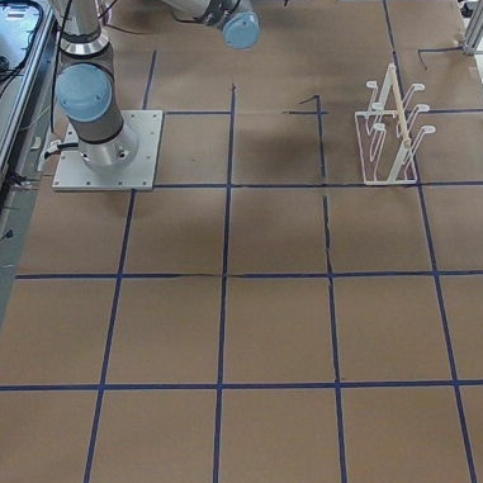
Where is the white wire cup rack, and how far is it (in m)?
(386, 160), 1.202 m
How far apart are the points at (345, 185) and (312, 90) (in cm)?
33.1
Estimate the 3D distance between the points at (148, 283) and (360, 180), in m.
0.57
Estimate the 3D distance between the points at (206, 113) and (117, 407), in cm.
76.6
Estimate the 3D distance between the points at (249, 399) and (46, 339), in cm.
45.1
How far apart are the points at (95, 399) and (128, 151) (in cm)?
58.5
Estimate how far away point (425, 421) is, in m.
0.91
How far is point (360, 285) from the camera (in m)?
1.05
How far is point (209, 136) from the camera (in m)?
1.26
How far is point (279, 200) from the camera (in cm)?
115.6
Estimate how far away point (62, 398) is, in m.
0.93
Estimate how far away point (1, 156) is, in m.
2.04
